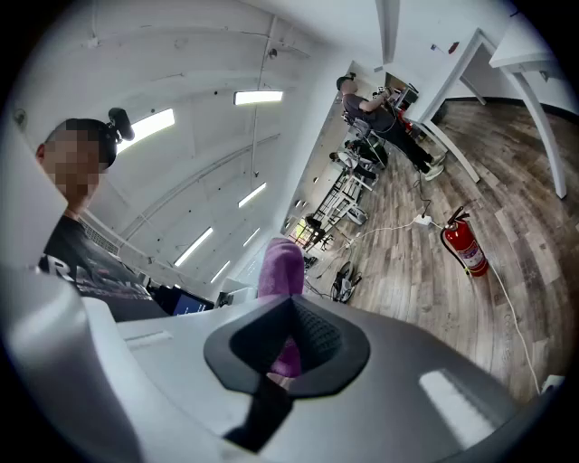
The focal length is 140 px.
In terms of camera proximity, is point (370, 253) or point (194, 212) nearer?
point (370, 253)

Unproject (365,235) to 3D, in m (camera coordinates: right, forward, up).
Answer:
(1.294, 2.287, -0.121)

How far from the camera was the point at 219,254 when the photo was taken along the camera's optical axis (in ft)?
17.505

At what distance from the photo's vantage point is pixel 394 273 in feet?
3.608

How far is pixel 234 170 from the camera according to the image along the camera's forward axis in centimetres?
350.6

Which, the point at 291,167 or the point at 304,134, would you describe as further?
the point at 291,167

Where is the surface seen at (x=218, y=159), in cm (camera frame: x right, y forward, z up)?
(-163.8, 260.5, 152.6)

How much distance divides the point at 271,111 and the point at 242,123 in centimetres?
99.4

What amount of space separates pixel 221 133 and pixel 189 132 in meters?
0.702

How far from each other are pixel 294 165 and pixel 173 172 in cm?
357.3

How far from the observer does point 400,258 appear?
114.9cm

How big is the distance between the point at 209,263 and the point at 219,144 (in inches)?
184.67

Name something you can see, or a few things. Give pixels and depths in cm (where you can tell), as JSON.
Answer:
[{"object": "cloth", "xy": [280, 267], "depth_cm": 11.5}, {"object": "extinguisher", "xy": [464, 243]}]

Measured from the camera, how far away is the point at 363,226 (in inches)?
102.60

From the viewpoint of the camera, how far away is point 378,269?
136.8cm

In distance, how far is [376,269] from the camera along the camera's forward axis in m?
1.400

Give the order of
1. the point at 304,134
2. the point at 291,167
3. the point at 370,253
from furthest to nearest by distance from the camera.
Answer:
the point at 291,167 → the point at 304,134 → the point at 370,253

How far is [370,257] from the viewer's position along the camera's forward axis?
1692mm
